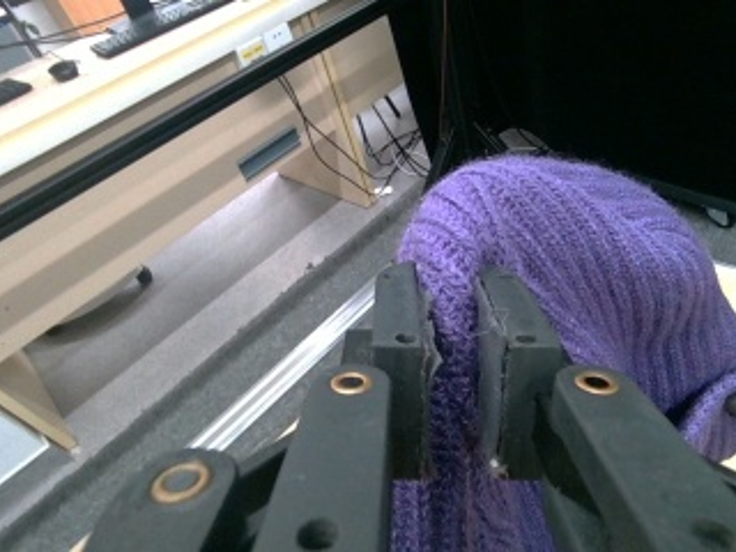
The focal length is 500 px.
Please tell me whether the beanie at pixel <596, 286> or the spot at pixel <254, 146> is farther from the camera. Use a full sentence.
When the beanie at pixel <596, 286> and the spot at pixel <254, 146> are compared by camera distance, the farther is the spot at pixel <254, 146>.
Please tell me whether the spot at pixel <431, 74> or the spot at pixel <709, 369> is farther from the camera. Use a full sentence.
When the spot at pixel <431, 74> and the spot at pixel <709, 369> are compared by camera distance, the farther is the spot at pixel <431, 74>.
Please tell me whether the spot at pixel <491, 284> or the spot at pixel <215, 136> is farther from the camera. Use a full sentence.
When the spot at pixel <491, 284> and the spot at pixel <215, 136> are compared by camera distance, the farther is the spot at pixel <215, 136>.
